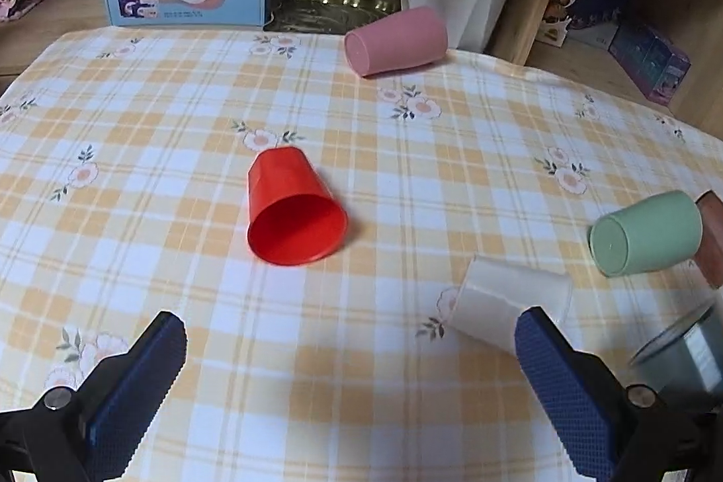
please estimate depth for the red cup at [297, 223]
I need it in m. Leave out the unit.
0.294
Am I right that the red cup at [297, 223] is wider than 0.12 metres?
no
Which is nearer to us in this shot, the pink cup at [411, 38] or the mint cup at [653, 235]?
mint cup
